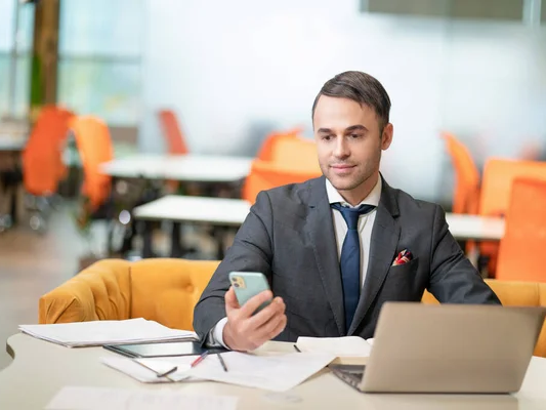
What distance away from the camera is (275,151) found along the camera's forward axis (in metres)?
6.74

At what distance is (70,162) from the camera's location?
43.9ft

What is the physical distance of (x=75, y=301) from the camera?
2.63m

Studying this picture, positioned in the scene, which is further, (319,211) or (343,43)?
(343,43)

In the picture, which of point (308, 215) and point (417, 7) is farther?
point (417, 7)

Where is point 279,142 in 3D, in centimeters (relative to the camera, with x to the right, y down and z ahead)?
(4, -43, 668)

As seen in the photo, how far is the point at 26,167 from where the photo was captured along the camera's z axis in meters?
9.71

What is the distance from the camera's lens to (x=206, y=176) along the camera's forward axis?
286 inches

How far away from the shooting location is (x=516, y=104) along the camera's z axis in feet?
25.5

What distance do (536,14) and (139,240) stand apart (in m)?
3.96

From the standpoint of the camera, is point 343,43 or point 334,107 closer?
point 334,107

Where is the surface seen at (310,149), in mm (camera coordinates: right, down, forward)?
(256, -377, 6482)

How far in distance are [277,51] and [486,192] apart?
2.67 metres

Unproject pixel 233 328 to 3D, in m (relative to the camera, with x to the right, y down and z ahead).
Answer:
(-0.09, 0.27, 2.08)

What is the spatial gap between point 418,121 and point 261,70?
4.72 ft

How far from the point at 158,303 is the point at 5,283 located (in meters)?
4.50

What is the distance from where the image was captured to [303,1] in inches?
328

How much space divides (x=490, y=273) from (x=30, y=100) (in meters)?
9.35

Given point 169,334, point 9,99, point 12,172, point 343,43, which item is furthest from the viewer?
point 9,99

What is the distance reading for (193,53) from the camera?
838 cm

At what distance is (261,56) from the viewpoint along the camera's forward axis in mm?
8314

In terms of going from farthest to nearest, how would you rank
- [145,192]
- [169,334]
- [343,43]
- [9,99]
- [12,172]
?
[9,99], [12,172], [343,43], [145,192], [169,334]

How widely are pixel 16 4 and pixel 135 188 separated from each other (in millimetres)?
6510
